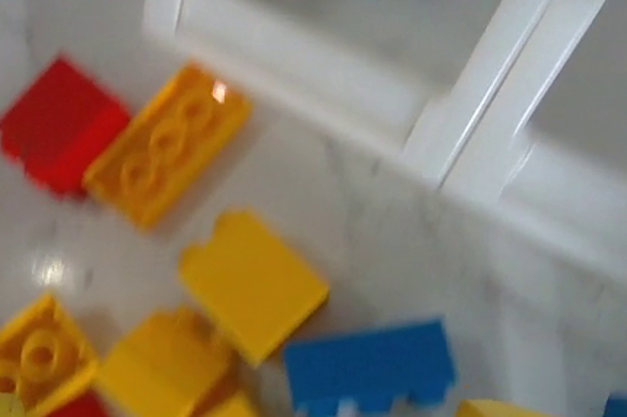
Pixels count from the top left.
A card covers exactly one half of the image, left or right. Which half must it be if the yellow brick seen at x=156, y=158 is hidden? left
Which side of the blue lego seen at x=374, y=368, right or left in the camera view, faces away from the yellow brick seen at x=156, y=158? right
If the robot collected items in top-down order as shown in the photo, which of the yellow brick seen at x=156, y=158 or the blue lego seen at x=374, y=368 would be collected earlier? the yellow brick
